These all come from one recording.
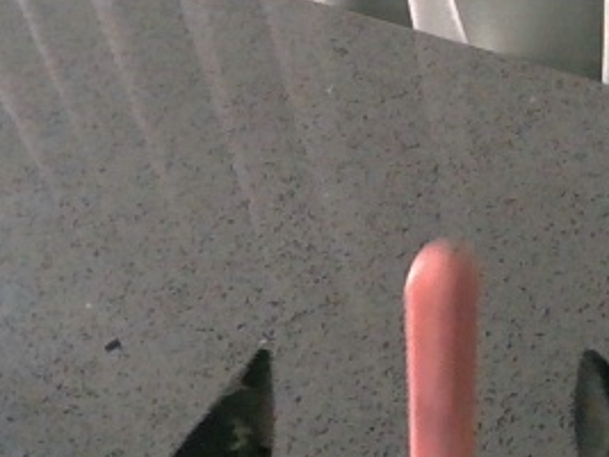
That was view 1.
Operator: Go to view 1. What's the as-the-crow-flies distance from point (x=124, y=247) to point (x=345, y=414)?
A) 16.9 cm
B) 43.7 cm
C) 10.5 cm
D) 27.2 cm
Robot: A)
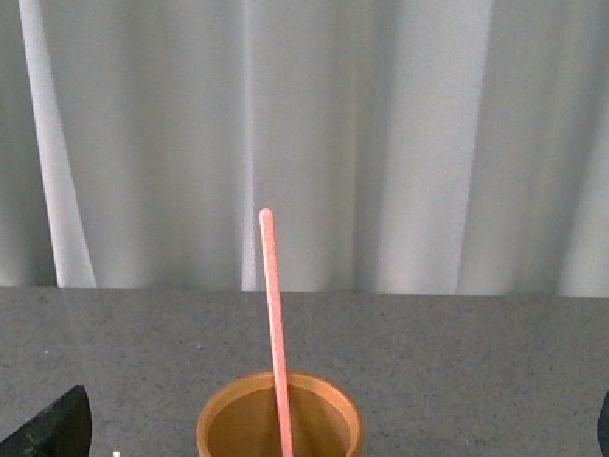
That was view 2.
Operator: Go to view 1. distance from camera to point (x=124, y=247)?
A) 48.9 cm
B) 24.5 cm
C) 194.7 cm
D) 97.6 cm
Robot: A)
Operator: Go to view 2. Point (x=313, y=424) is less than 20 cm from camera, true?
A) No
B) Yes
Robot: A)
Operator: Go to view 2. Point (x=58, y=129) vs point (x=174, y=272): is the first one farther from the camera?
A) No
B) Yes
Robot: A)
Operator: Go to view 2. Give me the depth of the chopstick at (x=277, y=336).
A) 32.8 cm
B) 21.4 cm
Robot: A)
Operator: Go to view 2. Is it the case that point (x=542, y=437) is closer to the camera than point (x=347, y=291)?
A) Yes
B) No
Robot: A)
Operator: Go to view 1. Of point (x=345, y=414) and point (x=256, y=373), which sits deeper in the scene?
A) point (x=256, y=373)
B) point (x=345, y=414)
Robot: B)
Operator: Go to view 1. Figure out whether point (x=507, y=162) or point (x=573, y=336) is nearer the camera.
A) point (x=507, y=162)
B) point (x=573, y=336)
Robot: B)
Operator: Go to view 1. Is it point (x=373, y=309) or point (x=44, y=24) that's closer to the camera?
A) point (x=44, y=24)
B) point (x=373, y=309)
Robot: B)
